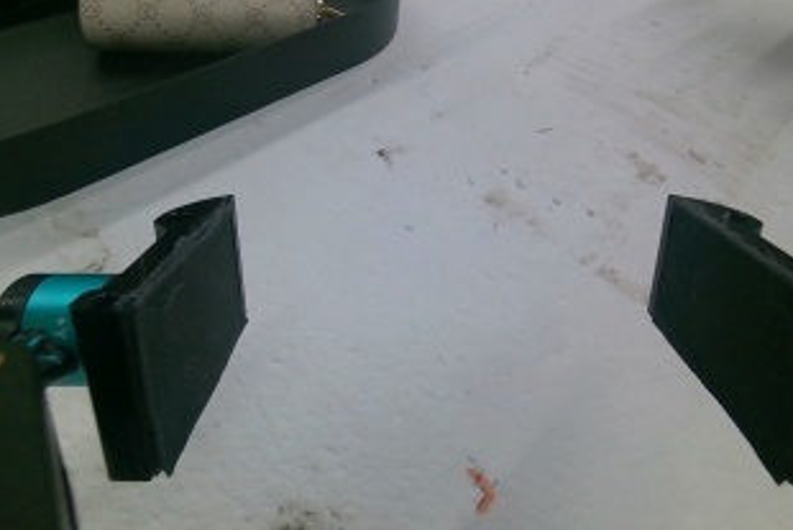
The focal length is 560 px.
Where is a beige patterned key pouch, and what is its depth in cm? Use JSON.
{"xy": [208, 6], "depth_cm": 25.7}
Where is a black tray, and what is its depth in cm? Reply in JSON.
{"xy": [6, 113], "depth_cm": 23.3}
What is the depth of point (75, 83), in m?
0.252
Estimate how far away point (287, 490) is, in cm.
14.0
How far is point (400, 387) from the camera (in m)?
0.163
